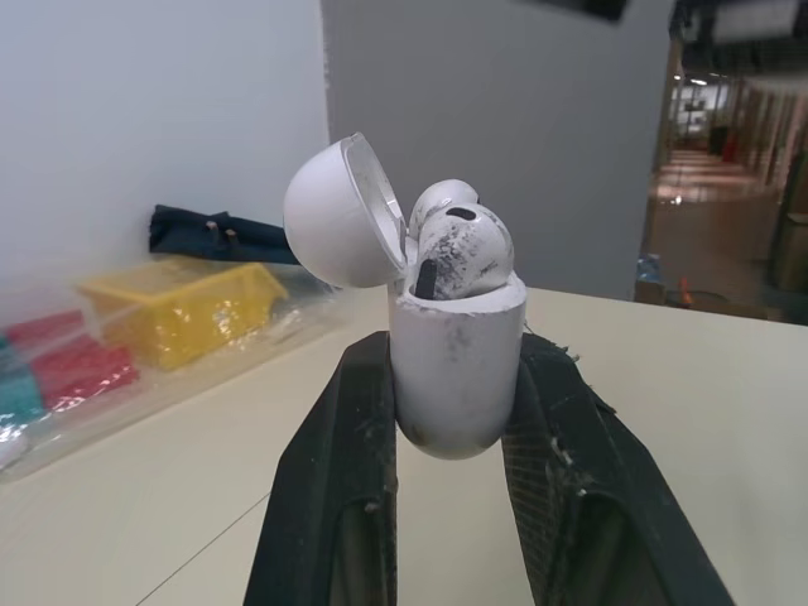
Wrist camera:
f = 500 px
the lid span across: 18 mm
